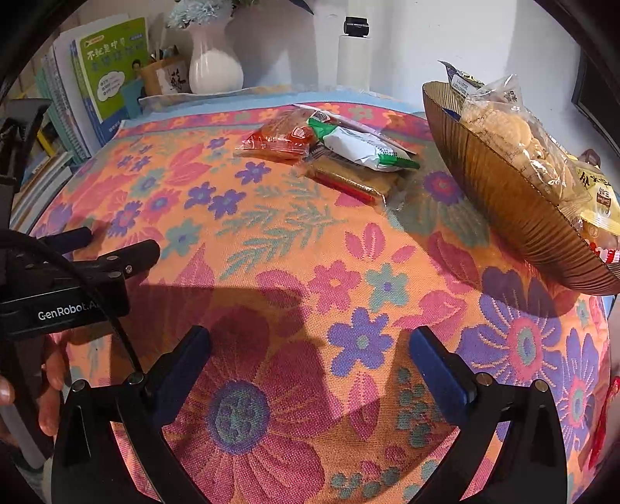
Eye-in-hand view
[request] How far is the brown ribbed bowl at pixel [500, 190] from point [322, 378]? Round it.
[reply] Around 5 inches.
[request] How far is point [246, 388] from point [331, 271]? Round it.
[reply] Around 3 inches.
[request] How far is point [366, 434] from point [381, 254]? Round it.
[reply] Around 4 inches.
[request] How far is point [306, 340] from point [347, 260]? Round it.
[reply] Around 2 inches.
[request] From the camera, how far is the brown ribbed bowl at pixel [500, 190]? Round it.
[reply] Around 3 inches.
[request] What's the depth to point [306, 340]? Round it.
[reply] Around 4 inches.
